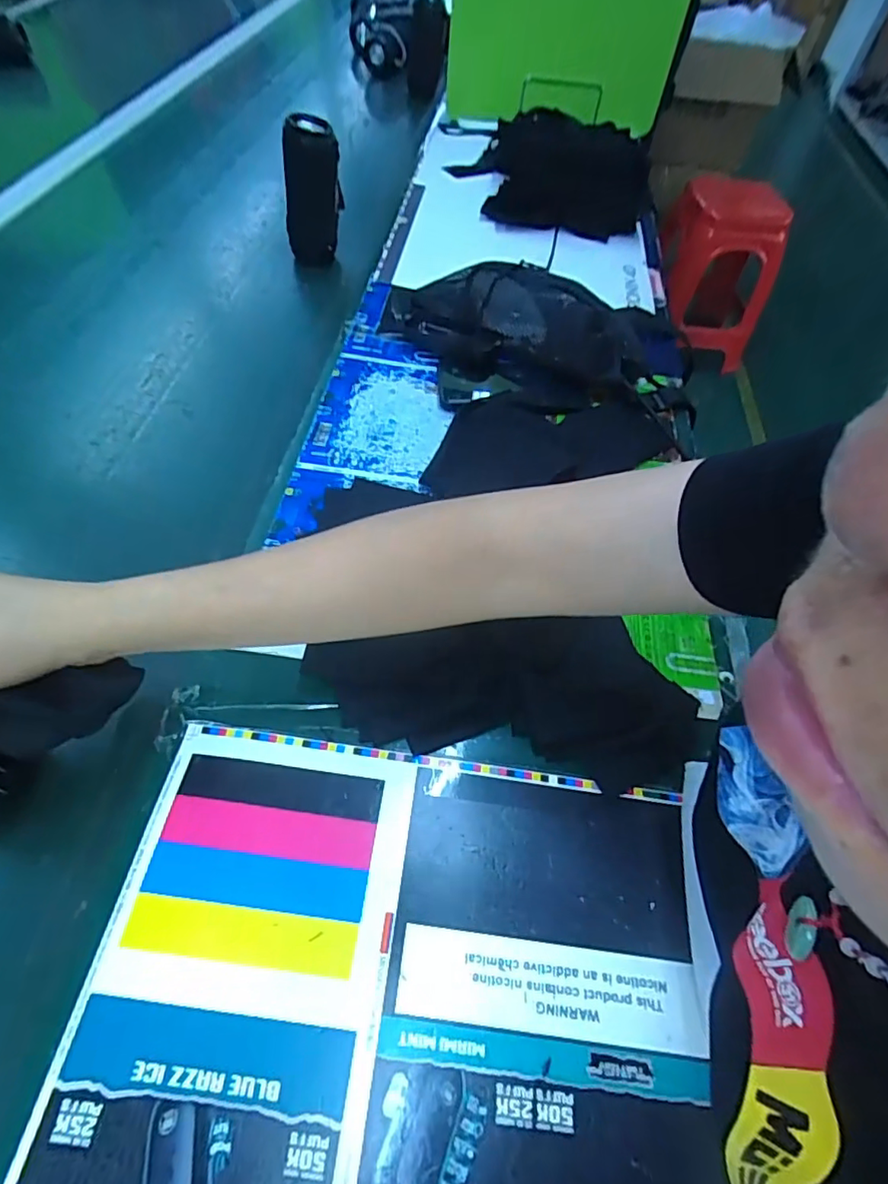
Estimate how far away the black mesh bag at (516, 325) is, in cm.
62.6
